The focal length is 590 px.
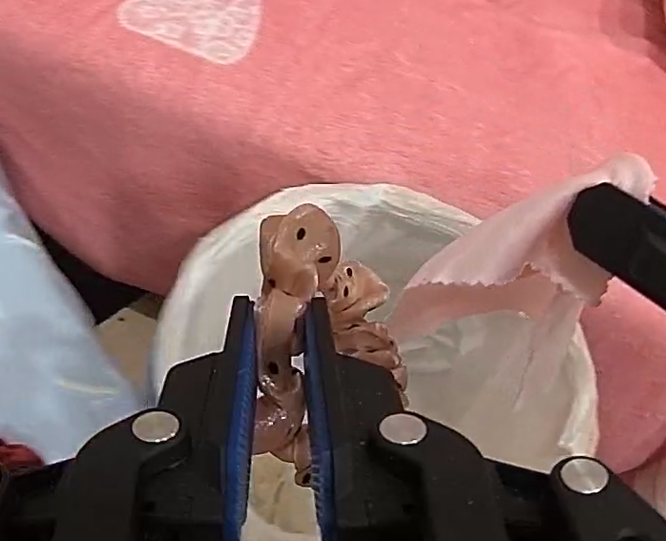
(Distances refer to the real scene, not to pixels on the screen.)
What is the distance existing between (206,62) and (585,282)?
313 millimetres

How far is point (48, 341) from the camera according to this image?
286 mm

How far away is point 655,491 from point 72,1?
0.643 m

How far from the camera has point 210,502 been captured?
7.4 cm

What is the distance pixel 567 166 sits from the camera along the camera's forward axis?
1.359 feet

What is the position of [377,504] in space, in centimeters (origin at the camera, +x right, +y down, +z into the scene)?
(0.6, 3.1, 7.4)

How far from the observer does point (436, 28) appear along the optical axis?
1.571 feet

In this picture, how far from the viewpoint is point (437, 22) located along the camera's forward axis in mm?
483

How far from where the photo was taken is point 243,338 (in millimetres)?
106

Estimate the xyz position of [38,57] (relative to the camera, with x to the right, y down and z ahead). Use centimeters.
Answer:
(-21.5, -14.9, 36.8)

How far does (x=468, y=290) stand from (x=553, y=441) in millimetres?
215

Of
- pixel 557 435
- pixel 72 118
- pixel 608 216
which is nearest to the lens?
pixel 608 216

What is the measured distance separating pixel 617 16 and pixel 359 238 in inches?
18.12

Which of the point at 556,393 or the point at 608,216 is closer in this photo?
the point at 608,216

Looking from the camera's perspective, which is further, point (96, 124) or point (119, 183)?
point (119, 183)

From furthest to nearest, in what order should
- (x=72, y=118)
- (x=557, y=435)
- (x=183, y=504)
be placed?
1. (x=72, y=118)
2. (x=557, y=435)
3. (x=183, y=504)

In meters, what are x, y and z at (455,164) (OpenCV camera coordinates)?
(0.083, -0.069, 0.386)

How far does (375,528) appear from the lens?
0.072m

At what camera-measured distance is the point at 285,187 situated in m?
0.383

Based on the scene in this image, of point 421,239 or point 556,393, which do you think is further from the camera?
point 421,239

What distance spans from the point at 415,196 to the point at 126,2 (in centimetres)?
25.6

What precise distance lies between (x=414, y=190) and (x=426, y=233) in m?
0.030

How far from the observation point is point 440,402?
0.465m
